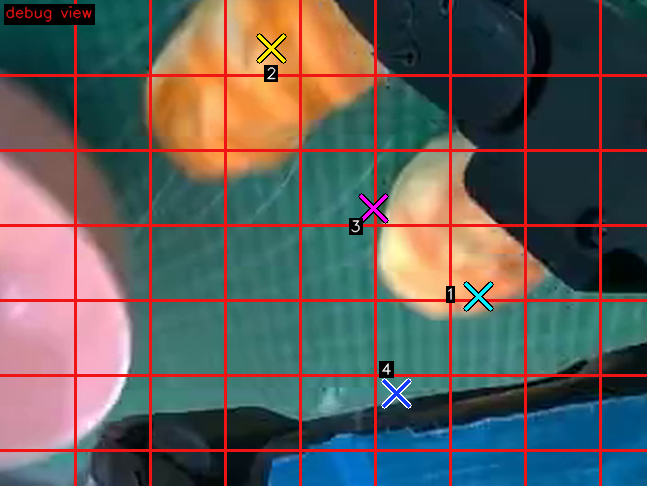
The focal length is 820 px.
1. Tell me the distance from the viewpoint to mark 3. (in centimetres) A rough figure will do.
37 cm
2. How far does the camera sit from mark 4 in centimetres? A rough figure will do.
45 cm
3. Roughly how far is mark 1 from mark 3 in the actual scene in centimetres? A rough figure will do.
6 cm
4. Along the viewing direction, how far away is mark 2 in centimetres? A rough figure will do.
28 cm
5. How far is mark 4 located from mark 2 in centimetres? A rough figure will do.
23 cm
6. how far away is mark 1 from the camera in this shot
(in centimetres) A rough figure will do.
34 cm
